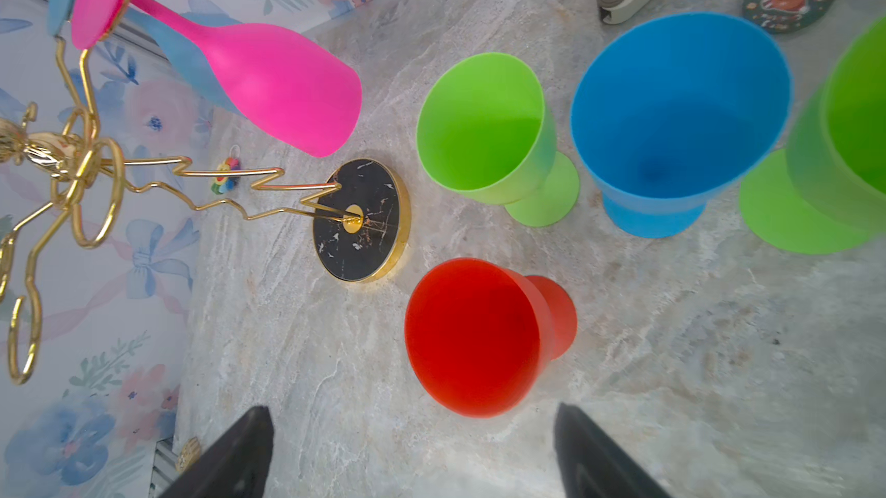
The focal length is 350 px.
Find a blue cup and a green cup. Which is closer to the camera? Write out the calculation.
Blue cup: pixel (682, 99), depth ≈ 20.2 cm
Green cup: pixel (486, 133), depth ≈ 26.9 cm
Depths: 20.2 < 26.9
Closer to the camera: blue cup
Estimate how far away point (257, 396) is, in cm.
54.3
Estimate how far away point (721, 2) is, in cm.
28.8
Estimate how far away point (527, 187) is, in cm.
22.6
